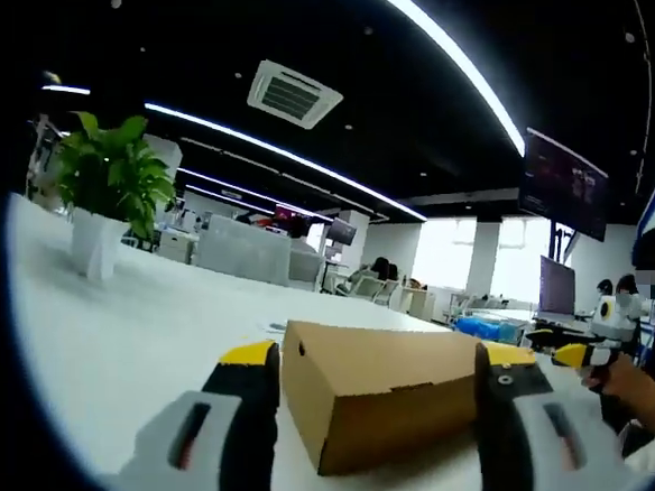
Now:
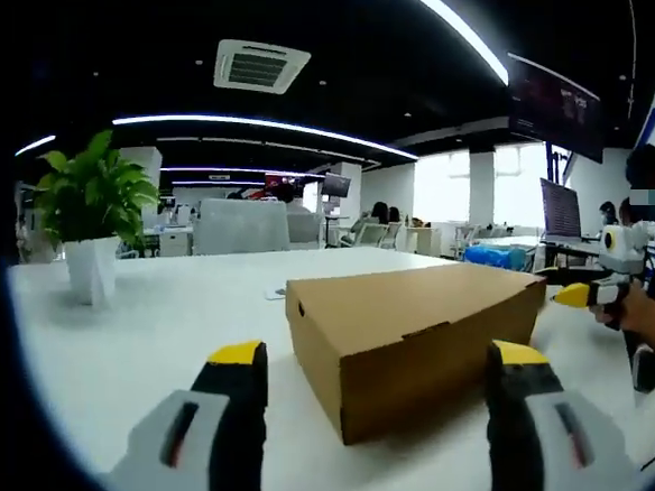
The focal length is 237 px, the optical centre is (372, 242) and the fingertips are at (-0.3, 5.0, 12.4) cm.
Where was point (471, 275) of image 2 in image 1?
[460, 343]
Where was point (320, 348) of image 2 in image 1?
[314, 385]
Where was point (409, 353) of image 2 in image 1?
[396, 404]
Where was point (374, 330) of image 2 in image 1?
[367, 378]
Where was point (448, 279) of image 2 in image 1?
[436, 345]
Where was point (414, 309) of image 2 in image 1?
[404, 367]
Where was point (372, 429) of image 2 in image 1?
[349, 465]
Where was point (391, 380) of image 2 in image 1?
[375, 424]
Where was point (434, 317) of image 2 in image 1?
[421, 376]
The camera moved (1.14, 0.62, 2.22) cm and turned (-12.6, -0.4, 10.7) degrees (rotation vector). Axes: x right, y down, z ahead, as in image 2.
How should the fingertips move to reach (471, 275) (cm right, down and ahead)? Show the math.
In image 1: (460, 343)
Lens distortion: too large to triangulate
Depth by eye ≈ 28.8 cm
Right of the camera ≈ 12.9 cm
Down from the camera ≈ 4.2 cm
From the fingertips = (right, down, depth) − fingertips = (12.9, 4.2, 28.8) − (-0.3, 5.0, 12.4) = (13.2, -0.8, 16.4) cm
Would closing now pinch that exact spot? no
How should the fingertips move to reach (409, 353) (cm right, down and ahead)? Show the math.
In image 1: (396, 404)
Lens distortion: too large to triangulate
Depth by eye ≈ 13.2 cm
Right of the camera ≈ 2.3 cm
Down from the camera ≈ 6.8 cm
From the fingertips = (right, down, depth) − fingertips = (2.3, 6.8, 13.2) − (-0.3, 5.0, 12.4) = (2.6, 1.8, 0.8) cm
Would closing now pinch that exact spot? maybe
